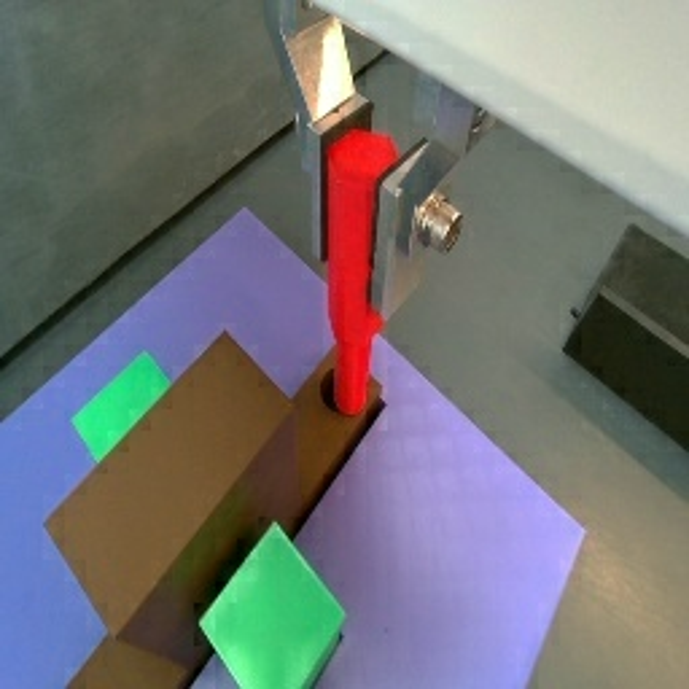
The scene depth at the lavender board at x=456, y=526 is 18.7 cm.
Depth-wise, of the surface at x=278, y=251 and the surface at x=146, y=480, the nearer is the surface at x=146, y=480.
From the camera's viewpoint, the closer of the brown bar at x=203, y=499 and the surface at x=542, y=418 is the brown bar at x=203, y=499.
